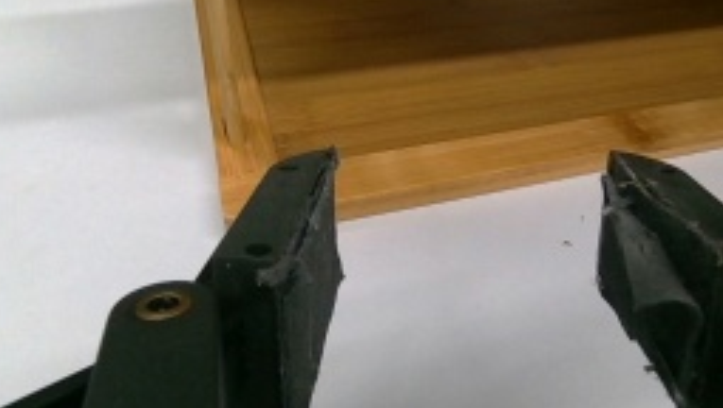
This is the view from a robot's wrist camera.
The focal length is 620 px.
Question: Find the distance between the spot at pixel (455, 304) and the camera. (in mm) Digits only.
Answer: 184

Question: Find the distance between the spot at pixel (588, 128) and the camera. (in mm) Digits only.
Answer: 228

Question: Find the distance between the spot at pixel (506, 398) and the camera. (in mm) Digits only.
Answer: 163

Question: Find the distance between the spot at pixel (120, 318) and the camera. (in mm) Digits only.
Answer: 71

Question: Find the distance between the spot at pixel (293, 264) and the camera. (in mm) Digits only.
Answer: 78

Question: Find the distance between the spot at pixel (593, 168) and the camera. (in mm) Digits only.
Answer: 224

